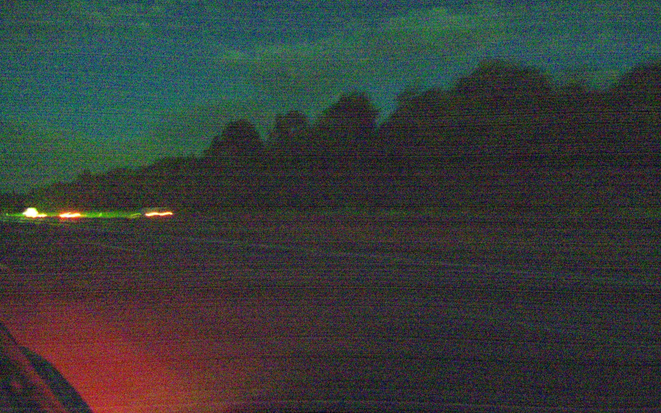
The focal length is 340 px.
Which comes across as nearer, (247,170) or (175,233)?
(175,233)

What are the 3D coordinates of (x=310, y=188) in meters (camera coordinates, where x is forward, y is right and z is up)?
(42.96, -1.82, 2.09)

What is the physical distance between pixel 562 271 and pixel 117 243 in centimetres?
1750

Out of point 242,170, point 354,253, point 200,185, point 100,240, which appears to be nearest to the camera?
point 354,253

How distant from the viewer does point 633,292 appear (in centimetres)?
557

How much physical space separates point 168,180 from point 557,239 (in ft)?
231

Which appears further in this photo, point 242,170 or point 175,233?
point 242,170

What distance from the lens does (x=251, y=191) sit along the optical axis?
2049 inches

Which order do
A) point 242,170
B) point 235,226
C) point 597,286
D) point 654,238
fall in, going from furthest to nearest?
point 242,170, point 235,226, point 654,238, point 597,286

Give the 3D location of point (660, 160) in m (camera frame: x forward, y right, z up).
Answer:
(22.89, 22.36, 2.90)

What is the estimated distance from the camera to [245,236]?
53.0ft

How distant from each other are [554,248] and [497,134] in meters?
23.0

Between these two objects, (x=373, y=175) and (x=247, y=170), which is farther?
(x=247, y=170)

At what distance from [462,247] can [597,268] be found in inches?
118

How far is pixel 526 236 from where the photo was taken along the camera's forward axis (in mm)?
8613

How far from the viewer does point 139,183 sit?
73.8 metres

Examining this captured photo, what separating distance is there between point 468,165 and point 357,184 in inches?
467

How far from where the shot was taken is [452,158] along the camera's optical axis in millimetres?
33153

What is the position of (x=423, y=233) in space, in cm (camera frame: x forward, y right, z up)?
(1044, 299, -83)

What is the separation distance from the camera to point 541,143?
90.9 feet

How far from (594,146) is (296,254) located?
2502 cm

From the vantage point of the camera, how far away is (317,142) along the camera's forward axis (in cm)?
4053

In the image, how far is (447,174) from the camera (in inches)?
1296
